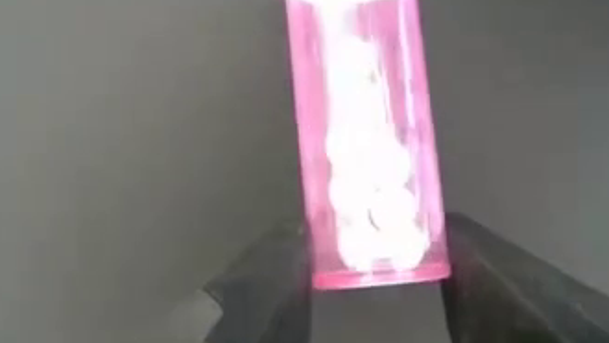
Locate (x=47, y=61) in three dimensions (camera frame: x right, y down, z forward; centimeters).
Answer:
(-5.5, -2.4, 12.7)

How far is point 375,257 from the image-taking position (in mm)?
96

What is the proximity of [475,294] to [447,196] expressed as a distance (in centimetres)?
5.0

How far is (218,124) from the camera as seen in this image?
129mm

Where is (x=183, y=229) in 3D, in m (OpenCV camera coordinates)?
(-0.026, 0.012, 0.130)

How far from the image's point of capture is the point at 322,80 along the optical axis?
10.0 cm

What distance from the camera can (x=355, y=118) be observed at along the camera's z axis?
0.098m

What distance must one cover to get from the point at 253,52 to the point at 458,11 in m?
0.046

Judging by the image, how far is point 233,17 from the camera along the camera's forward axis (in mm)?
128

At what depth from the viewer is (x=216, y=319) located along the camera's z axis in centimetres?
6.7

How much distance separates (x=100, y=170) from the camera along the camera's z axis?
5.06 inches

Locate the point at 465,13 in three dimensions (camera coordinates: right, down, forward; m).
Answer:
(0.036, -0.035, 0.130)

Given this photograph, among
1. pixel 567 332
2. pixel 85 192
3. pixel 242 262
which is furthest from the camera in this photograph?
pixel 85 192

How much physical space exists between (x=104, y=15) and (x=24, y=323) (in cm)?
6.8

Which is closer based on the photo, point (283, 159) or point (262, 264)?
point (262, 264)

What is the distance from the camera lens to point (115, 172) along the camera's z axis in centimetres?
12.9

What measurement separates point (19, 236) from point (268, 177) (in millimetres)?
54

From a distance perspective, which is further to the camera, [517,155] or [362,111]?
[517,155]

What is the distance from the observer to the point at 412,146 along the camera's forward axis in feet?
0.322

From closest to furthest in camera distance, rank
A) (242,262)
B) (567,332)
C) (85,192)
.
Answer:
1. (567,332)
2. (242,262)
3. (85,192)

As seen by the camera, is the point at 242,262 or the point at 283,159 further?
the point at 283,159

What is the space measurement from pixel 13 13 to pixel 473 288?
108 millimetres

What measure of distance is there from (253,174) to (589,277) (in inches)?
3.12
